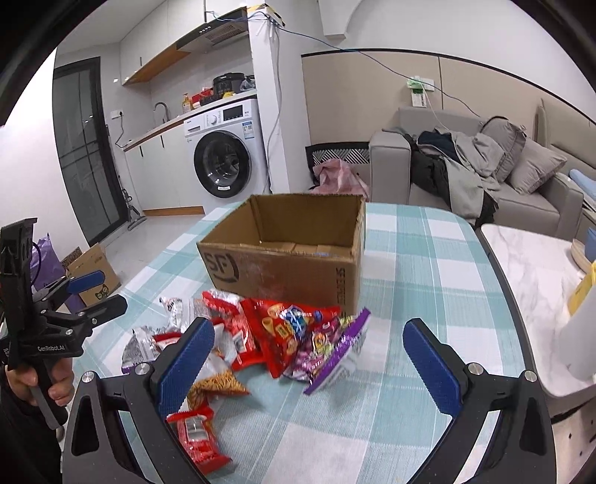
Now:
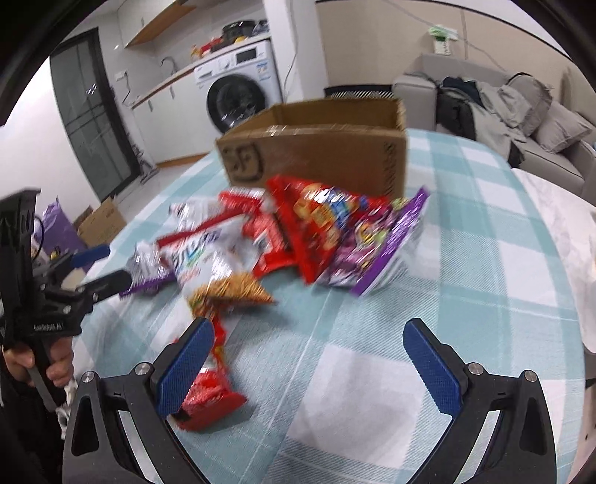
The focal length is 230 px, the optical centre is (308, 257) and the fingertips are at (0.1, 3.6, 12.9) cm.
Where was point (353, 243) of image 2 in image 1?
[310, 348]
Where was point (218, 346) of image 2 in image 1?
[208, 421]
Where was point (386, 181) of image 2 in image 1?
[339, 294]
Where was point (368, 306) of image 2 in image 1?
[321, 396]
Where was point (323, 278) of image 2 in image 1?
[287, 373]
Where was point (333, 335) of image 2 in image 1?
[293, 417]
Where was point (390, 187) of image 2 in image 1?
[342, 299]
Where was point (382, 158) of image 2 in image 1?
[335, 277]
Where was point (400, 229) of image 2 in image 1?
[342, 345]
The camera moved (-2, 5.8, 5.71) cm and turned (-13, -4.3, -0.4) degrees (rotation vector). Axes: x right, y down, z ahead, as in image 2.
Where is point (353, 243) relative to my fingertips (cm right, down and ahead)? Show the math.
Same point in image 1: (310, 348)
Lens distortion: too large to triangulate
Depth by eye: about 20.0 cm
Right of the camera = (x - centre x) * depth / focal length = (353 - 308) * 20.0 / 230 = 3.9 cm
Down from the camera = (y - centre y) * depth / focal length = (243 - 257) * 20.0 / 230 = -1.2 cm
Offset = (right, down, depth) - fingertips = (3.9, -1.2, 20.0) - (0.1, 3.6, 12.9) = (3.8, -4.8, 7.1) cm
Between the fingers? no
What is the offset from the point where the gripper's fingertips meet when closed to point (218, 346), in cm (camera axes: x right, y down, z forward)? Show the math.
Same point in image 1: (208, 421)
Lens distortion: too large to triangulate
Depth by eye: about 17.0 cm
Right of the camera: about -7.5 cm
Down from the camera: about 7.4 cm
Offset = (right, down, depth) - fingertips = (-7.5, 7.4, 17.0) - (0.1, 3.6, 12.9) = (-7.6, 3.8, 4.1) cm
Between the fingers? no
